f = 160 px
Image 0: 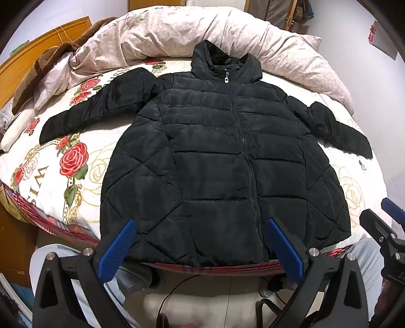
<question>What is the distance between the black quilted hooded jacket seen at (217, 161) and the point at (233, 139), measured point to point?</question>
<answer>Best guess: 6.2 centimetres.</answer>
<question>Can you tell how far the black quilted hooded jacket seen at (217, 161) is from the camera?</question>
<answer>It's about 27.0 centimetres away.</answer>
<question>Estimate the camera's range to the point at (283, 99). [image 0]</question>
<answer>42.5 centimetres, roughly.</answer>
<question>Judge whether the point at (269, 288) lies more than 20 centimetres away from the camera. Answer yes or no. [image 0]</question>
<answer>Yes</answer>
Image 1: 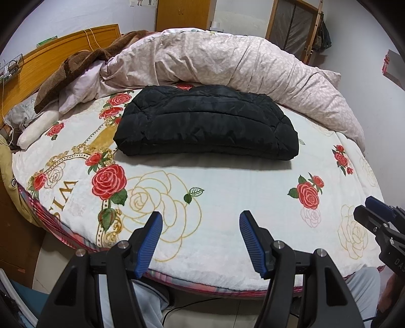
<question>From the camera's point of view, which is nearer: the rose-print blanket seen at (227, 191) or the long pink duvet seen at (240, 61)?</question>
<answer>The rose-print blanket, I think.</answer>
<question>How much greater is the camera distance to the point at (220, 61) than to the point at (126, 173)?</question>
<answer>I'd say 24.4 centimetres.</answer>
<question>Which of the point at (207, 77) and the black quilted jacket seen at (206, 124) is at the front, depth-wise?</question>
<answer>The black quilted jacket seen at (206, 124) is the nearer one.</answer>
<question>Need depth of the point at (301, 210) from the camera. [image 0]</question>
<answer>Maybe 23.4 centimetres.</answer>
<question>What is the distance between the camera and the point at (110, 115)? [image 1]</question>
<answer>Estimated at 48.2 centimetres.</answer>
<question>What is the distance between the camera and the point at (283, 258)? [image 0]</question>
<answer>That's 7.8 centimetres.</answer>
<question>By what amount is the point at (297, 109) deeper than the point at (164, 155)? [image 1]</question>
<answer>That's about 27.6 centimetres.</answer>
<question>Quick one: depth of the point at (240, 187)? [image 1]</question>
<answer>35.5 centimetres.</answer>
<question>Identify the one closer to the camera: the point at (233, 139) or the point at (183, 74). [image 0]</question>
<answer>The point at (233, 139) is nearer.</answer>
